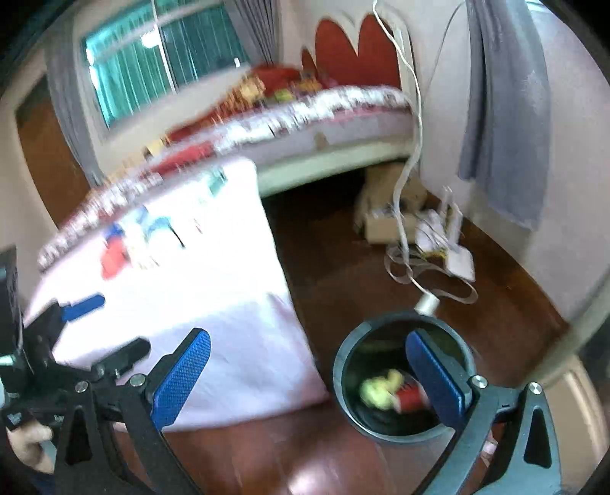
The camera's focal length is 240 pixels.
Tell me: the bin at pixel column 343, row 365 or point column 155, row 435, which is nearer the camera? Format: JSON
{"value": "point column 155, row 435"}
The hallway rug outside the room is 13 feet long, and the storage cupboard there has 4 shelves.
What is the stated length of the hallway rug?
13 feet
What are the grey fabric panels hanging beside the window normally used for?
They are normally used to block light and provide privacy.
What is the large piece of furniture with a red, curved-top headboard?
A bed
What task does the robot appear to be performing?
The robot appears to be placing items into a waste bin.
